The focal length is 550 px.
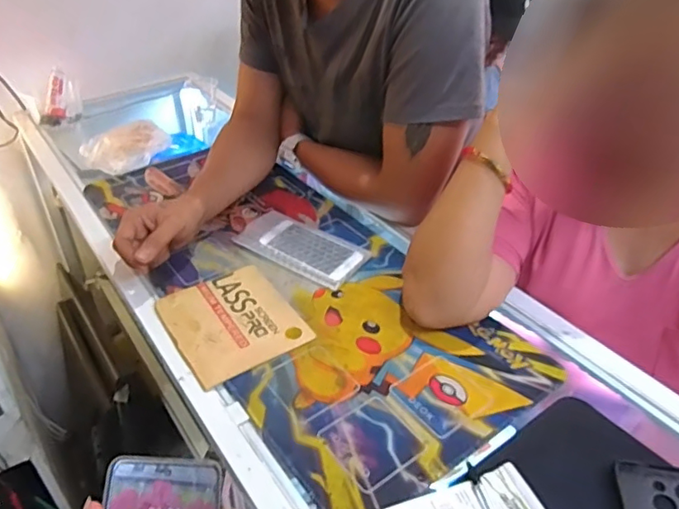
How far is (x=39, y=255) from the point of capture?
125.2 cm

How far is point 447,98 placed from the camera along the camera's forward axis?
2.172 ft

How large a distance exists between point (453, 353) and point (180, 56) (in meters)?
0.964

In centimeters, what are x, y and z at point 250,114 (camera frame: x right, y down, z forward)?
(-14.1, -22.1, 86.6)

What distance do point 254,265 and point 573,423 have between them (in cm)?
40.3

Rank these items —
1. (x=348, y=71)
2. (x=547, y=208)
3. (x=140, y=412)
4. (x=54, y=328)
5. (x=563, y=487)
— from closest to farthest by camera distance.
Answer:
(x=563, y=487) → (x=547, y=208) → (x=348, y=71) → (x=140, y=412) → (x=54, y=328)

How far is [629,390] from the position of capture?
58.2cm

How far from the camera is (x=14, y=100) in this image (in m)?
1.063

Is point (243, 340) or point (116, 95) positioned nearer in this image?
point (243, 340)

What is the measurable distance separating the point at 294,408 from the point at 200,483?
185 millimetres

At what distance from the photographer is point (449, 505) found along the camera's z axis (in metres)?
0.471

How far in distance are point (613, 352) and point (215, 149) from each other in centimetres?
59.9

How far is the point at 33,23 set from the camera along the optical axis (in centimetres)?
103.0

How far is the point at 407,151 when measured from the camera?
703 mm

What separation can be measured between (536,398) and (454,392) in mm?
79

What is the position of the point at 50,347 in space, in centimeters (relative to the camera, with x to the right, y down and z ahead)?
(-74.1, 23.9, 137.6)

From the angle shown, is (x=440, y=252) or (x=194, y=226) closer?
(x=440, y=252)

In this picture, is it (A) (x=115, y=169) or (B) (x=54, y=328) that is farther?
(B) (x=54, y=328)

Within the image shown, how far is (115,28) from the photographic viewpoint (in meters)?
1.127

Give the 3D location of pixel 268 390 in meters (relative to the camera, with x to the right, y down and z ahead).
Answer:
(-0.073, 0.139, 0.564)

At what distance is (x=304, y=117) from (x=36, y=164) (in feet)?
2.063

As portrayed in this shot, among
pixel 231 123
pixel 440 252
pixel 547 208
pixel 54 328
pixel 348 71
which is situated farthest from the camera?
pixel 54 328

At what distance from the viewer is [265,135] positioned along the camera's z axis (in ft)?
2.877
